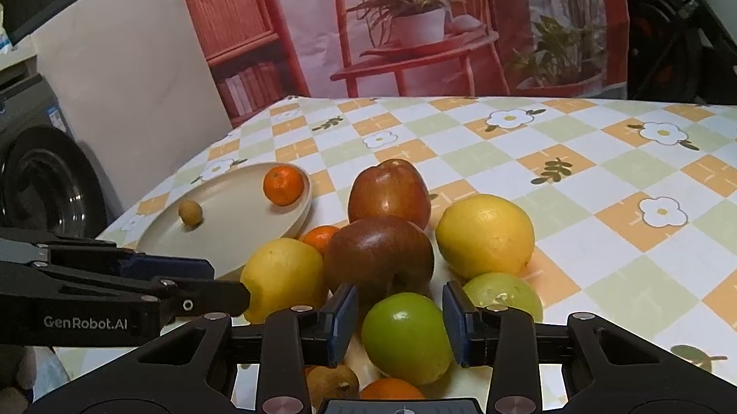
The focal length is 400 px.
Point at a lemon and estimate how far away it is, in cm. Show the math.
Position in the image: (484, 233)
Opposite edges: (437, 240), (534, 230)
Size in pixels = sqrt((534 - 437)^2 + (240 - 230)^2) = 98 px
Actual size ≈ 5.9 cm
Distance from the camera = focal length * actual size / size in pixels = 400 * 5.9 / 98 = 24.1 cm
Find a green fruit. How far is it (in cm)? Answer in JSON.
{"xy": [492, 287], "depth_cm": 18.8}
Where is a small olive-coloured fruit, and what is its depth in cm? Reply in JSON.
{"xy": [190, 211], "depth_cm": 37.4}
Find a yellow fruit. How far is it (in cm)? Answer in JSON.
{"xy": [284, 273], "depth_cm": 22.6}
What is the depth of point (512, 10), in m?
0.964
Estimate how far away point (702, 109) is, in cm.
37.3
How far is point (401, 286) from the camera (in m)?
0.222
